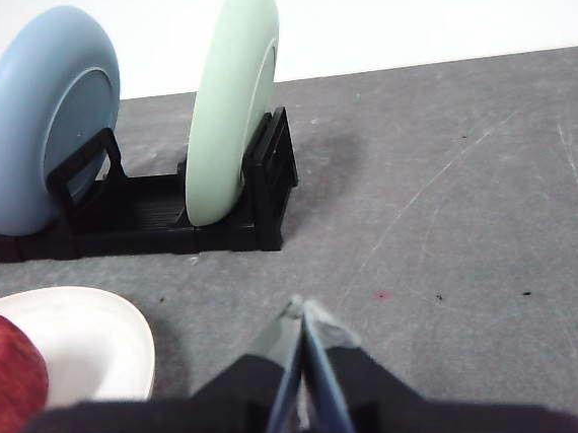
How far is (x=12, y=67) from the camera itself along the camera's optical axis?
0.310 meters

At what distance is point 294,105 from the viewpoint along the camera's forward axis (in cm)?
65.0

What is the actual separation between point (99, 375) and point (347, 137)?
1.190 feet

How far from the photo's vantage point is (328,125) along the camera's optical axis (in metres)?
0.573

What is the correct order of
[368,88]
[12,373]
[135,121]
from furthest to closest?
[135,121] > [368,88] > [12,373]

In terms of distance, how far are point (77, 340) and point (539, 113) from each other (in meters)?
0.496

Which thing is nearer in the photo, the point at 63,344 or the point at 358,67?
the point at 63,344

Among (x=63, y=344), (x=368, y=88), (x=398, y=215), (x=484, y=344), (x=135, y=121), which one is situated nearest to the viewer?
(x=484, y=344)

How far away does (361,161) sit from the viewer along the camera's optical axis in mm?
474

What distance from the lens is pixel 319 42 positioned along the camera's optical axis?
725 millimetres

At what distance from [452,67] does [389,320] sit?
519 millimetres

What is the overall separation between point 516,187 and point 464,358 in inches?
7.59

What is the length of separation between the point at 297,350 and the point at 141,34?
0.768 m

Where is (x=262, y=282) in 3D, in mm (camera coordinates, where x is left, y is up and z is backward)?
(20, -49, -339)

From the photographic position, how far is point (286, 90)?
718 millimetres

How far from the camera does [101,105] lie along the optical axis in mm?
431

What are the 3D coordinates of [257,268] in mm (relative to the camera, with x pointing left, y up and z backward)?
(25, -40, -354)

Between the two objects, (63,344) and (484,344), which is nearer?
(484,344)

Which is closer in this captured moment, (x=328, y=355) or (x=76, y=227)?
(x=328, y=355)

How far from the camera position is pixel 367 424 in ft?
0.205

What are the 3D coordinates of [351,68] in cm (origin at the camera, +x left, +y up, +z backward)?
(-10.1, 23.9, -74.1)

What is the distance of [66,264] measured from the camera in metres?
0.404

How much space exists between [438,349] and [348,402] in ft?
0.668
